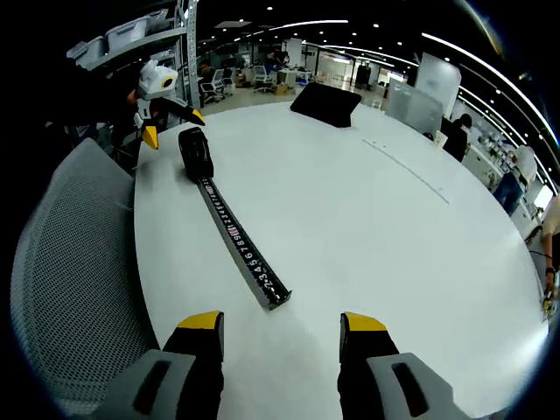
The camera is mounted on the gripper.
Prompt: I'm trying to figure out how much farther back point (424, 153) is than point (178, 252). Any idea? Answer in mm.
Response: Approximately 220 millimeters

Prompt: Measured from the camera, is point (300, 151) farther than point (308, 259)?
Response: Yes

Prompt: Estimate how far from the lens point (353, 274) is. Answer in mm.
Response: Approximately 194 millimeters

